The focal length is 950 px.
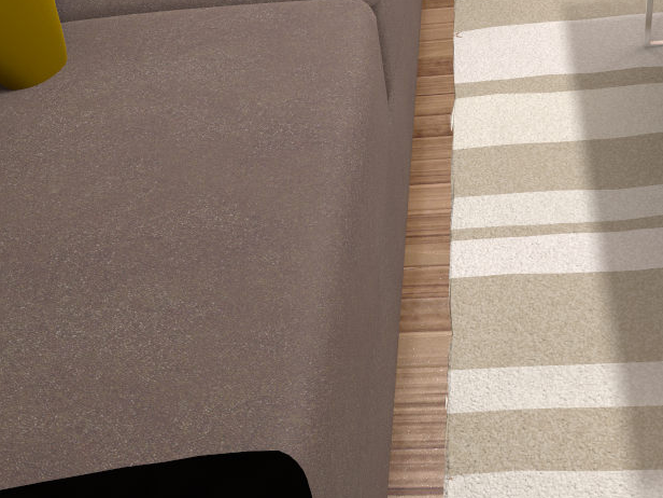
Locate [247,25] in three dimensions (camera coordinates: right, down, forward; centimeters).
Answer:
(-13, -34, 147)

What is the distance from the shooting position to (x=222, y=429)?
89 centimetres

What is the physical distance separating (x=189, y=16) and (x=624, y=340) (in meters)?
0.89

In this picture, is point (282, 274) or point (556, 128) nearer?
point (282, 274)

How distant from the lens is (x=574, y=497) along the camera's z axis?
1.39m

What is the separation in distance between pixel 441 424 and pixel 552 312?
0.31m

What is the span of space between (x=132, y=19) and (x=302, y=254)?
2.22 feet

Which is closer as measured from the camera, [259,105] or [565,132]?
[259,105]

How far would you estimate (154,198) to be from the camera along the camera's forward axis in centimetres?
114

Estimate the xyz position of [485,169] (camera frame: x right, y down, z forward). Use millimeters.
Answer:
(328, -168, 2020)

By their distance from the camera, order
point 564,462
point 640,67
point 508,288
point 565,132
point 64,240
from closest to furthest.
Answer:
point 64,240, point 564,462, point 508,288, point 565,132, point 640,67

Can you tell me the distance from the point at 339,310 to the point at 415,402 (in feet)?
1.96

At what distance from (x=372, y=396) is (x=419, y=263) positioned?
589 millimetres

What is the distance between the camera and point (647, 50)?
226 centimetres

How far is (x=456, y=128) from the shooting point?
215 cm

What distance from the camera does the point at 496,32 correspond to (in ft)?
7.99

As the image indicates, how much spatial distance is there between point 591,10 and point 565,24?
0.09m

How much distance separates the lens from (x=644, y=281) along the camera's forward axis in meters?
1.70

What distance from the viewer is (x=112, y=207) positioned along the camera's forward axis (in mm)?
1135

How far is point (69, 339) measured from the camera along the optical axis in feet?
3.26

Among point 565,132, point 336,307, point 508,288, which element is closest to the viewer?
point 336,307

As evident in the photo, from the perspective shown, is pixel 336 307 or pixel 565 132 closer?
pixel 336 307

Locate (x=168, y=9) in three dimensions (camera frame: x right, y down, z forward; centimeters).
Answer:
(-27, -40, 160)
